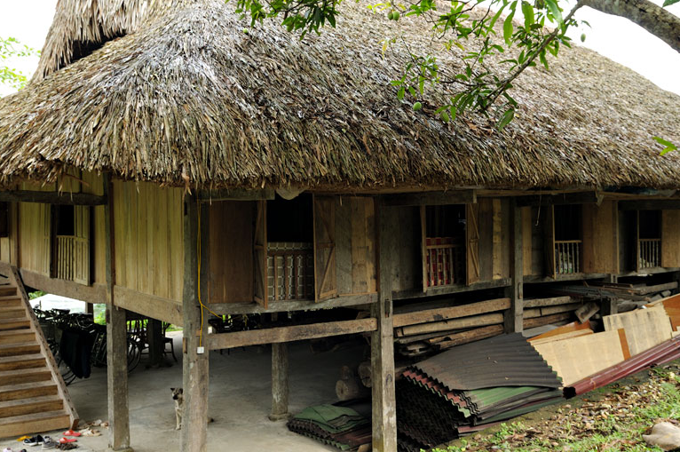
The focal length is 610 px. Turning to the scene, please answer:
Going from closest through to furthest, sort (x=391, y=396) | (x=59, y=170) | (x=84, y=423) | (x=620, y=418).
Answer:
1. (x=59, y=170)
2. (x=620, y=418)
3. (x=391, y=396)
4. (x=84, y=423)

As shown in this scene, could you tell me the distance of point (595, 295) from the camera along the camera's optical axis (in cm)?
961

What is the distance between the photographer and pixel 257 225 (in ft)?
21.4

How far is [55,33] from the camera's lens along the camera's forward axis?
9.58m

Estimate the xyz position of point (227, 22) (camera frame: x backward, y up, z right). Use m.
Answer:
(-6.92, 2.30, -1.27)

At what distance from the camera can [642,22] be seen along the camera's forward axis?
6082mm

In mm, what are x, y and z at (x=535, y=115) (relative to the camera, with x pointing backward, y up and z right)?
(-8069, 1445, 2566)

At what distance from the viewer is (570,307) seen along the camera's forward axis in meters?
10.1

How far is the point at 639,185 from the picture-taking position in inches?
331

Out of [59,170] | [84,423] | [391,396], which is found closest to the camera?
[59,170]

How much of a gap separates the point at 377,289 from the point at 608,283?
4.87 meters

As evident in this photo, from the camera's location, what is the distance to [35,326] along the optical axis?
9875mm

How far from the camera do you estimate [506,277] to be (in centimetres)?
898

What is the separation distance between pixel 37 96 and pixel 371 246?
4.36 metres

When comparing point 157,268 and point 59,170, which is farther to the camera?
point 157,268

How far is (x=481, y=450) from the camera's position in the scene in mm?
6679

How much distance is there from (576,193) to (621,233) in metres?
2.37

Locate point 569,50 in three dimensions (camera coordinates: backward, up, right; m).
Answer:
(-12.59, 3.60, 4.70)

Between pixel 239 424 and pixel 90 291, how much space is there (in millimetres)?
2931

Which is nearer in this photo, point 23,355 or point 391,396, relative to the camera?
point 391,396

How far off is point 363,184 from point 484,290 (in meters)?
4.31

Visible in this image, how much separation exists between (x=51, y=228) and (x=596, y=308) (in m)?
8.82
